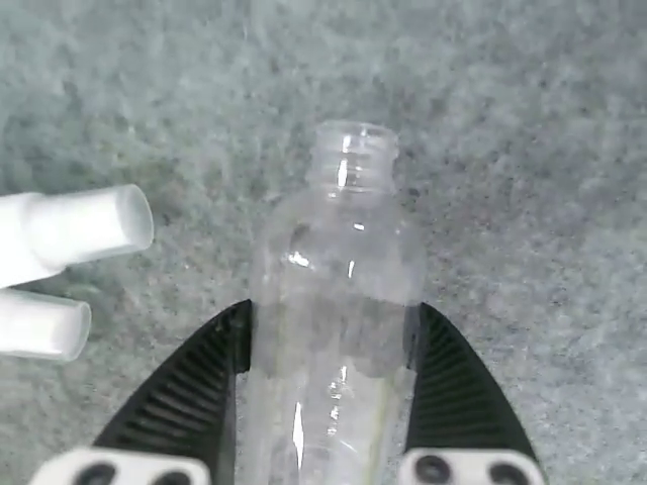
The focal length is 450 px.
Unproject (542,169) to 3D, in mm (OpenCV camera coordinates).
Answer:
(56, -20, 121)

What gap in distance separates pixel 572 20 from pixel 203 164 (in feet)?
0.319

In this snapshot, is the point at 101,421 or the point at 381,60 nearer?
the point at 381,60

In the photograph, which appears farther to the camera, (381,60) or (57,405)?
(57,405)

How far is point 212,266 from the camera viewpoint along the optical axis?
0.131 m

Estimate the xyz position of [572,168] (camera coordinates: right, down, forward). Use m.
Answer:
(0.064, -0.020, 0.121)

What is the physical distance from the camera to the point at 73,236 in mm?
110

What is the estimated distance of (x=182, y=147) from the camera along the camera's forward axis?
4.64 inches

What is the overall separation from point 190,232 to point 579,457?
152mm

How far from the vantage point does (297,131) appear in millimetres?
117

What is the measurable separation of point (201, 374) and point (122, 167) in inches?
2.33

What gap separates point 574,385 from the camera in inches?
5.83

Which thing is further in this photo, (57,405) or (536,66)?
(57,405)

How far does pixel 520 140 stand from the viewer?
118 millimetres

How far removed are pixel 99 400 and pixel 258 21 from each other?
12.7 centimetres

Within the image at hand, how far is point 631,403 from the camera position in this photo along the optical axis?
152mm

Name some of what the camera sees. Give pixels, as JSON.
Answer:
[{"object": "clear bottle", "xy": [339, 264]}]

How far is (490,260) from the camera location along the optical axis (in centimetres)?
13.1
